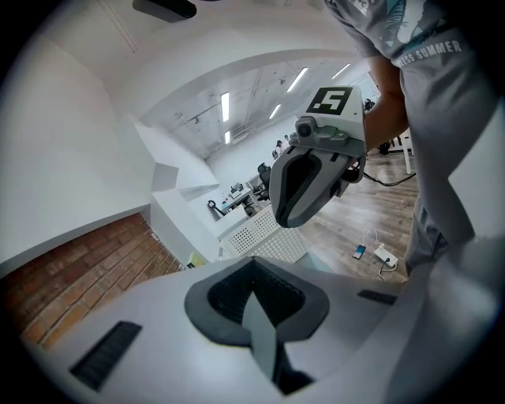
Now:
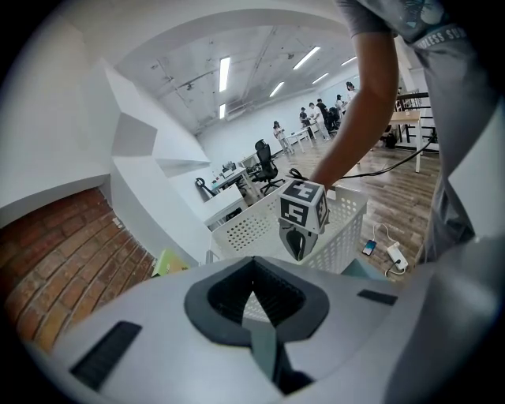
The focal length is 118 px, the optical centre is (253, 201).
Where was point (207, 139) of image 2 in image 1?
[215, 162]
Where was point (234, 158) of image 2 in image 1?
[241, 178]
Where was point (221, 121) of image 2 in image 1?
[227, 146]
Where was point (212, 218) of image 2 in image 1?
[223, 234]
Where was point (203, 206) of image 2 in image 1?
[215, 224]
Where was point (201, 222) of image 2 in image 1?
[215, 238]
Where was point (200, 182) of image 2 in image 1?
[211, 204]
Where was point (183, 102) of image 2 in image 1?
[192, 133]
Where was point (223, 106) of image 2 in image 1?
[228, 132]
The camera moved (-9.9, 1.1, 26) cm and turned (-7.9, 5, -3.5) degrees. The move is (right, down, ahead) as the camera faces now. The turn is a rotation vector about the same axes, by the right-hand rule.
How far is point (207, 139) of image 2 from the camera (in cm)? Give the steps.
Match in image 1: (215, 162)
Lens distortion: too large to triangulate
Estimated depth: about 402.1 cm
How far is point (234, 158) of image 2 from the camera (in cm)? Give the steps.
Match in image 1: (241, 178)
Lens distortion: small
Corrected for the turn = (241, 178) rotated by (7.9, -5, 3.5) degrees = (232, 159)
Shift in x = 232 - 234 = -2 px, too small to triangulate
Estimated depth: about 427.3 cm
